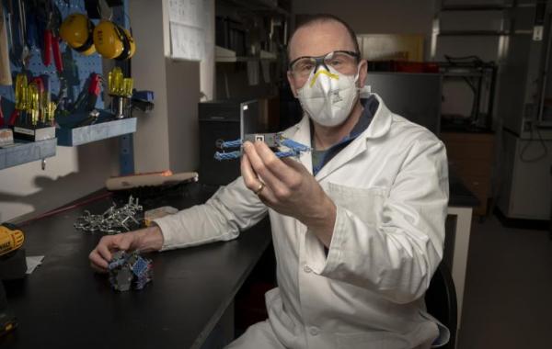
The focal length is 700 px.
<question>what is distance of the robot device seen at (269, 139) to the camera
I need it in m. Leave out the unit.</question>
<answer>1.18</answer>
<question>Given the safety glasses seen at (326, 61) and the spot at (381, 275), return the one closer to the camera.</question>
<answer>spot at (381, 275)</answer>
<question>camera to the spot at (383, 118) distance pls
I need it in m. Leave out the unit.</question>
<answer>1.42</answer>
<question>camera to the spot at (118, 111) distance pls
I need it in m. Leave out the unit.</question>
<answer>1.69</answer>
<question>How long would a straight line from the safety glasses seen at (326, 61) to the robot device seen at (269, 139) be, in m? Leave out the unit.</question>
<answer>0.31</answer>
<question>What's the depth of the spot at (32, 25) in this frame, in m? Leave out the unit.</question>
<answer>1.53</answer>
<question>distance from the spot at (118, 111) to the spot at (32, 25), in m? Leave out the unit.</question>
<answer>0.28</answer>
